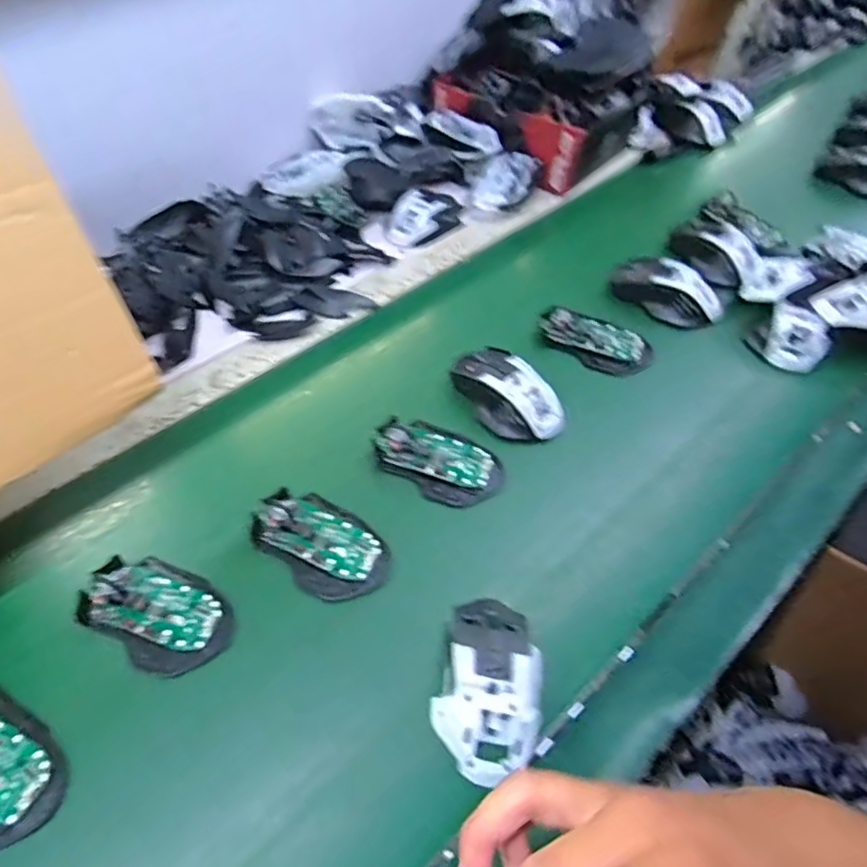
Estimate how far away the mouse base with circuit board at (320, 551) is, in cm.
47.7
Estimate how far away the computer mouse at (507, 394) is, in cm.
56.1
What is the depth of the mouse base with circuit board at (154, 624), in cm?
43.8
